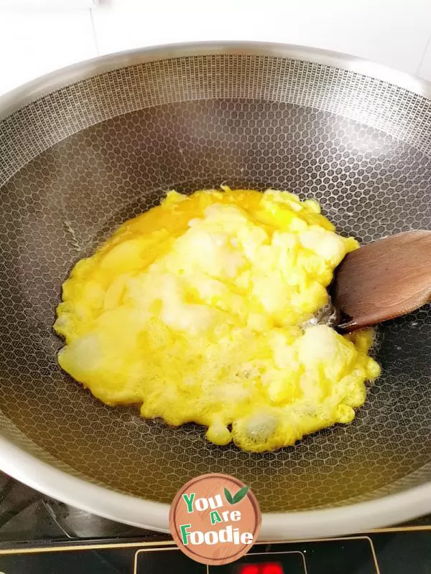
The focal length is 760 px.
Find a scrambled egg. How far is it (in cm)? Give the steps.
Position in the image: (218, 319)
Endpoints: (62, 288), (378, 368)
Apparent span = √((378 − 62)² + (368 − 288)²) = 326 px
Real span ≈ 21.0 cm
Depth = focal length × real span / apparent span = 760 × 21.0 / 326 = 49.0 cm
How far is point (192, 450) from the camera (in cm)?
45.8
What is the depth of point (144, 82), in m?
0.527
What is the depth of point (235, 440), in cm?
46.1
